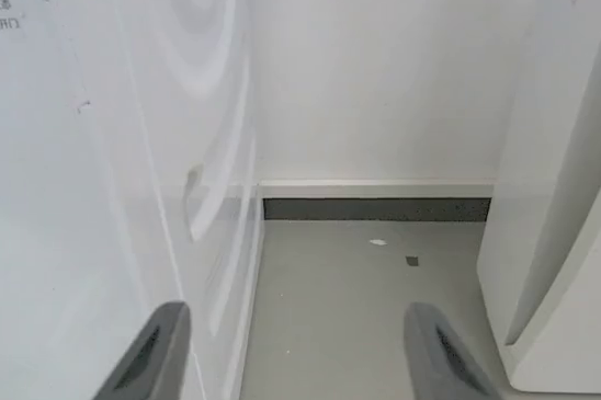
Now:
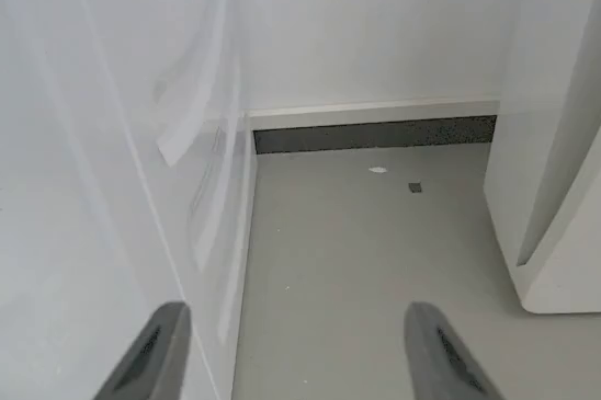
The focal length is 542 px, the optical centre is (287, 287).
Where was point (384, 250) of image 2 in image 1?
[382, 319]
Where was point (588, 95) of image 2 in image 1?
[573, 198]
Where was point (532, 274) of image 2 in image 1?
[521, 351]
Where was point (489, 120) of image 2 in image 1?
[484, 201]
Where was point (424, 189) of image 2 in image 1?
[421, 263]
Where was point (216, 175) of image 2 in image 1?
[231, 246]
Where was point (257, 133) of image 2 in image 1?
[267, 200]
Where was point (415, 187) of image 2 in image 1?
[412, 261]
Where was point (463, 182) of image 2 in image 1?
[457, 259]
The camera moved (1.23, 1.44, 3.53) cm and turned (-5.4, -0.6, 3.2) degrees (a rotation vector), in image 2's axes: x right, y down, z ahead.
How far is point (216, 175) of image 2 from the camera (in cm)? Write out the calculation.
Match in image 1: (231, 246)
Lens distortion: small
With the camera's turn undone = (231, 246) rotated by (5.4, 0.6, -3.2) degrees = (232, 197)
Parallax in y = 197 - 175 = 22 px
Pixels from centre = 197 - 287 = -90 px
Depth = (focal length * move down - pixels from centre * move ahead) / parallax = (542 * 1.44 - (-90) * 3.53) / 22 = (780.48 - (-317.7)) / 22 = 1098.18 / 22 = 49.9 cm
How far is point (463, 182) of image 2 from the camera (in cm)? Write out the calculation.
Match in image 1: (457, 259)
Lens distortion: small
With the camera's turn undone = (457, 259) rotated by (5.4, 0.6, -3.2) degrees = (462, 197)
Parallax in y = 197 - 182 = 15 px
Pixels from centre = 197 - 287 = -90 px
Depth = (focal length * move down - pixels from centre * move ahead) / parallax = (542 * 1.44 - (-90) * 3.53) / 15 = (780.48 - (-317.7)) / 15 = 1098.18 / 15 = 73.2 cm
